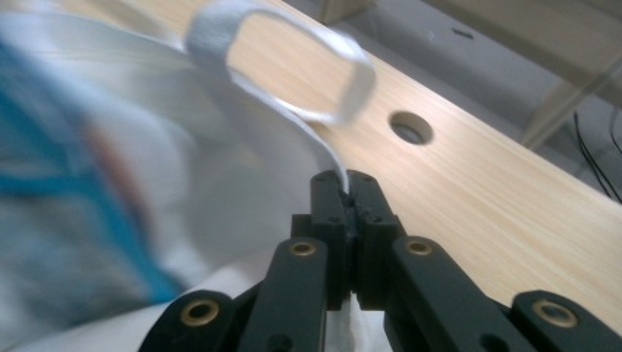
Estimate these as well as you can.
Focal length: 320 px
* **lens-to-point at (615, 148) distance:** 63 in
* **closer one (the point at (301, 93), the point at (605, 78)):** the point at (301, 93)
* **the point at (599, 87)-the point at (286, 69) closer to camera:** the point at (286, 69)
